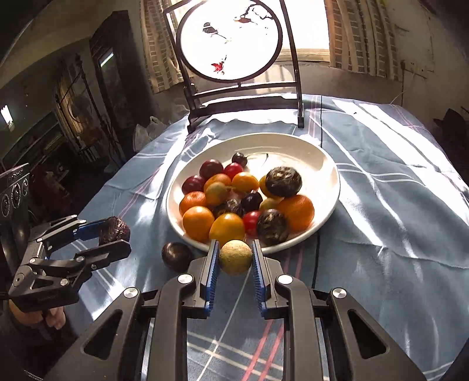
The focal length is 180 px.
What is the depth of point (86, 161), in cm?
244.5
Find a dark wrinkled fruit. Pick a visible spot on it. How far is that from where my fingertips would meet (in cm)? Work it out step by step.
Where the fingertips would meet: at (237, 249), depth ≈ 12.9 cm
Dark wrinkled fruit: at (284, 181), depth ≈ 19.4 cm
Ahead = object depth - fingertip depth = 19.4 - 12.9 = 6.5 cm
Right of the fingertips ≈ 5.2 cm
Down from the fingertips ≈ -5.6 cm
Distance = √(ahead² + right² + down²) = √(6.5² + 5.2² + (-5.6)²) = 10.0 cm
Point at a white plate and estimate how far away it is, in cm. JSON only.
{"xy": [316, 167], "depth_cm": 26.5}
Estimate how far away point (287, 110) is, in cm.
51.7
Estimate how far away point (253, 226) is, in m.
0.19
